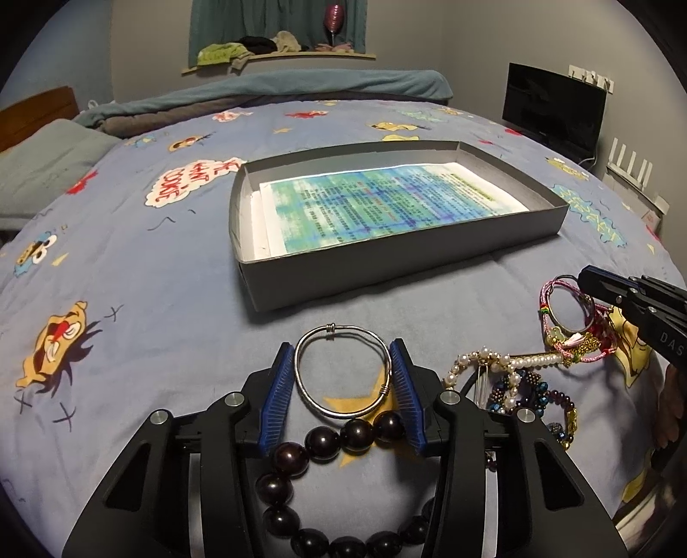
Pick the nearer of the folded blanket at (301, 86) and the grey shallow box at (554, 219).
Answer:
The grey shallow box.
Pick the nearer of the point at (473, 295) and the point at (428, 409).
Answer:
The point at (428, 409).
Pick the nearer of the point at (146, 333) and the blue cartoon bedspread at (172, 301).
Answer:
The point at (146, 333).
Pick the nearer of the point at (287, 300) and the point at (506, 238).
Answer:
The point at (287, 300).
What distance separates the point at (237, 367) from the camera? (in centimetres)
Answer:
12.3 cm.
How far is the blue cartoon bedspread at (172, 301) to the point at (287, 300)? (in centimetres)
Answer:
8.9 cm.
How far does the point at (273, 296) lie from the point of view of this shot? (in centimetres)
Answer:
13.6 cm.
